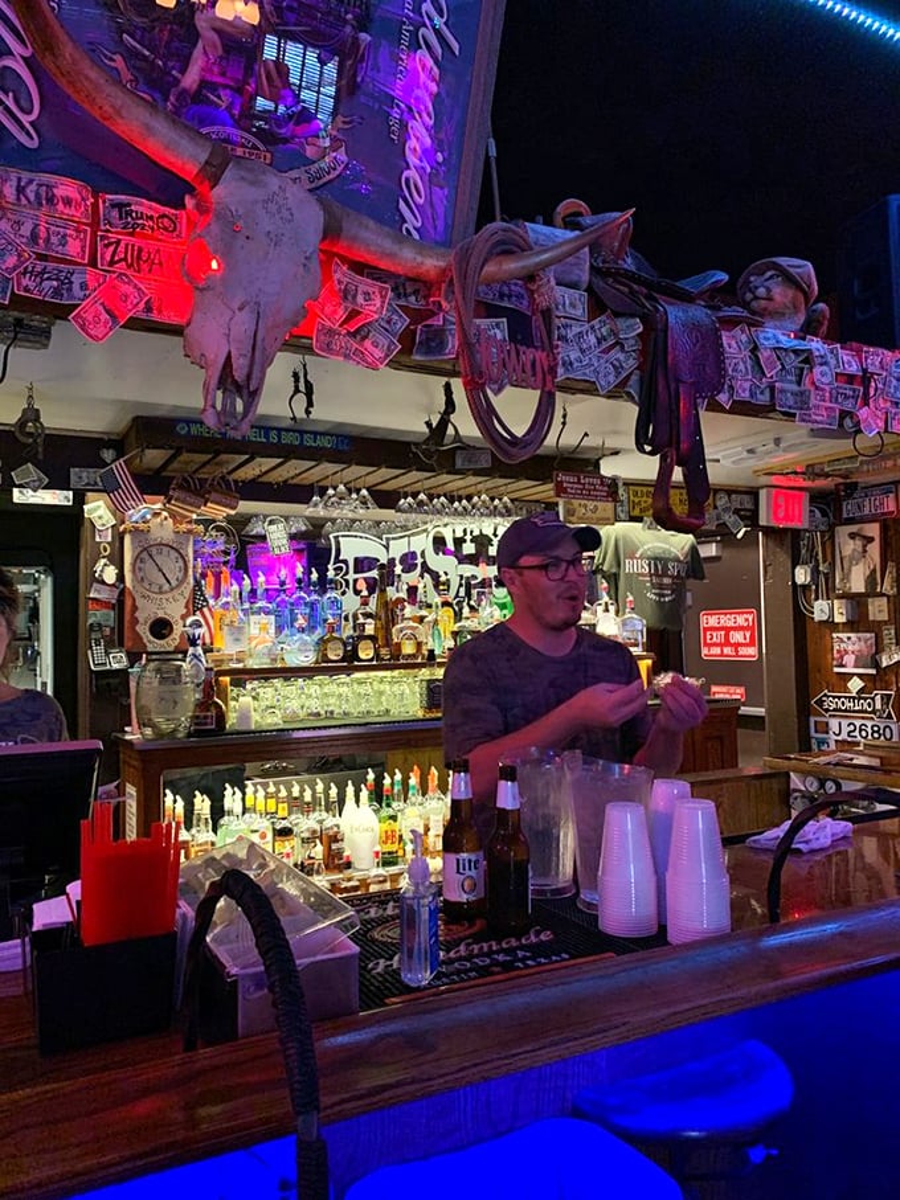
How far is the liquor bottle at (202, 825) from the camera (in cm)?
413.3
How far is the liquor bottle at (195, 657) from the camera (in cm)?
439.1
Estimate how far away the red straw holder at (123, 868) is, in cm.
119.9
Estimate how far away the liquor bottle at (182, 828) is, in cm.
409.6
